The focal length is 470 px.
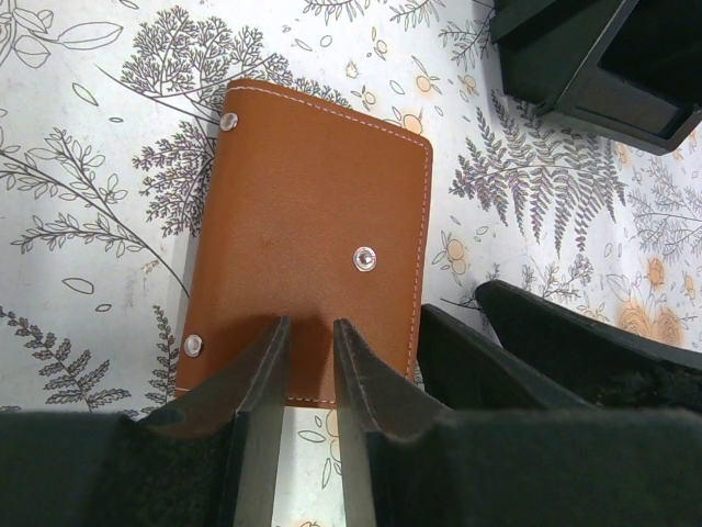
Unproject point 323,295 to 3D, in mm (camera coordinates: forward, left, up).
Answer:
(156, 10, -11)

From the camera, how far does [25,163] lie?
0.128m

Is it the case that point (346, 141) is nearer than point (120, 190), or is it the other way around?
point (120, 190)

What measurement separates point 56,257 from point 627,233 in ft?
1.036

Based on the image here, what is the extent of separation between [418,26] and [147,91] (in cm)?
13.9

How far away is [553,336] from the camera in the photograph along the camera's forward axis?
199 millimetres

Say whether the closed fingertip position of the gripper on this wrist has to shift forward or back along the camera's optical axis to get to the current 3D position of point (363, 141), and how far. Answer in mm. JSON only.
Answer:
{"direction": "forward", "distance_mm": 22}

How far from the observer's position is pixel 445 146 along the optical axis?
0.227 m

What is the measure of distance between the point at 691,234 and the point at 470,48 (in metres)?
0.235

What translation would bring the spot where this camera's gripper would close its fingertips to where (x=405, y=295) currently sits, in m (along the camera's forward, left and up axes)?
(0.023, -0.032, 0.009)

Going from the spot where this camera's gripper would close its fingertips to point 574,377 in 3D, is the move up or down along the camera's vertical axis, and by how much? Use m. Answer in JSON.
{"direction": "down", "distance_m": 0.026}

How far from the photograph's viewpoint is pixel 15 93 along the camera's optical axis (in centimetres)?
12.9

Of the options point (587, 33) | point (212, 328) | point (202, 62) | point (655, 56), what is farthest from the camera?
point (655, 56)

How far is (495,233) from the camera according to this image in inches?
9.34

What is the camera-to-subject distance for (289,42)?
0.186 m

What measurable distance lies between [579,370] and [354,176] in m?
0.119

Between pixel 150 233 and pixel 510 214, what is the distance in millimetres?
177

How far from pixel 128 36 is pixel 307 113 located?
0.209 ft

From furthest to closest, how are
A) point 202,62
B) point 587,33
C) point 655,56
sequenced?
point 655,56
point 587,33
point 202,62

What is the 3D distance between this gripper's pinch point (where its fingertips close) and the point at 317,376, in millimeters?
17

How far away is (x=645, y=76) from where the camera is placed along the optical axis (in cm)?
30.1

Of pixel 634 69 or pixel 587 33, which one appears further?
pixel 634 69

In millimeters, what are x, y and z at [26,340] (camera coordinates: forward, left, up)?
(121, 88, -21)

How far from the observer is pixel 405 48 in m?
0.222

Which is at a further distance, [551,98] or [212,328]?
[551,98]

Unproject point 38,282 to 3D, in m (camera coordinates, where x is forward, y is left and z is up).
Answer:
(0.125, 0.087, -0.005)

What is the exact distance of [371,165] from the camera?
0.561ft
